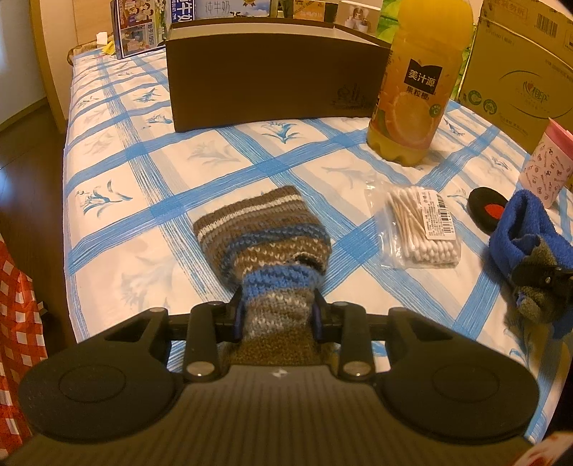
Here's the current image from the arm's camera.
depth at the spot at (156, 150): 27 centimetres.
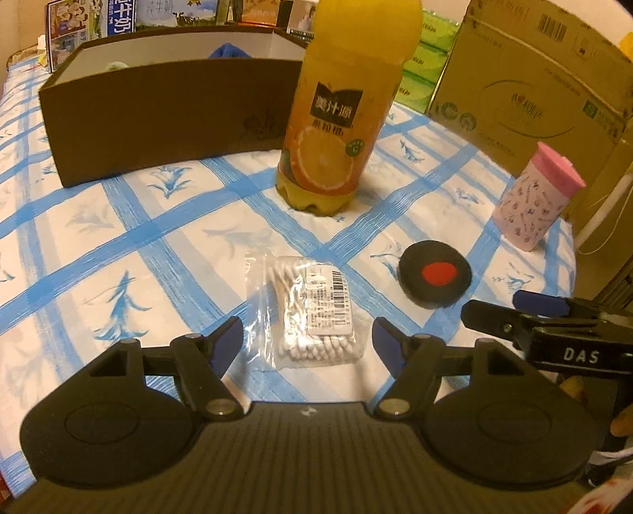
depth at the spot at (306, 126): 23 centimetres.
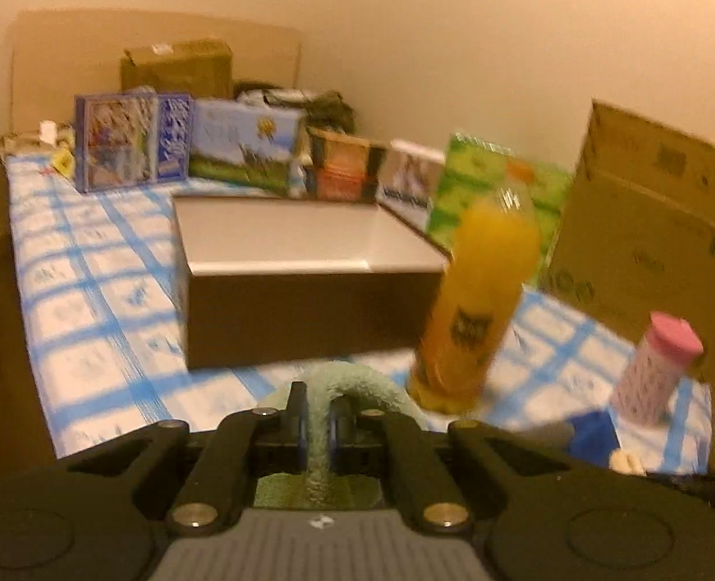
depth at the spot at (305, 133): 102 centimetres.
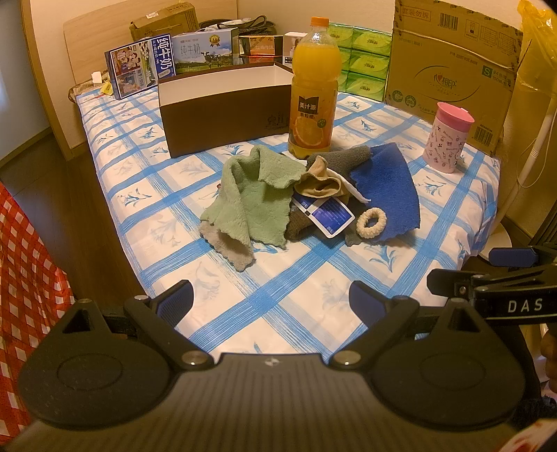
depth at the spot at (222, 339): 26 centimetres.
